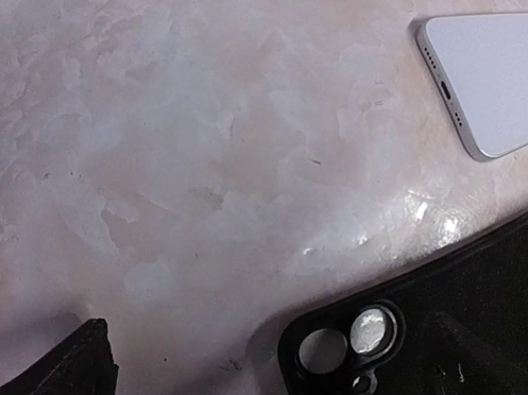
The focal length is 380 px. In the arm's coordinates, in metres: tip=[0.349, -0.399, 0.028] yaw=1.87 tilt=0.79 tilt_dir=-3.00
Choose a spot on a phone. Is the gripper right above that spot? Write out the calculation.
Phone: at (513, 75)
Spot straight below the gripper: (257, 332)
Error right in the picture ≈ 0.131 m
Error up in the picture ≈ 0.104 m
Picture right, in the arm's axes = (cos(yaw), sin(yaw)) = (cos(1.87), sin(1.87)) = (-0.295, 0.956)
Picture up, in the arm's axes = (-sin(yaw), cos(yaw)) = (-0.956, -0.295)
Move = error right × picture right + error up × picture up = 0.131 × (-0.295, 0.956) + 0.104 × (-0.956, -0.295) = (-0.138, 0.095) m
New position = tip + move = (0.349, -0.399) + (-0.138, 0.095) = (0.211, -0.304) m
Length of the move = √((-0.138)² + 0.095²) = 0.168 m
Lined up (within 0.02 m)? 0.168 ≥ 0.02, so no
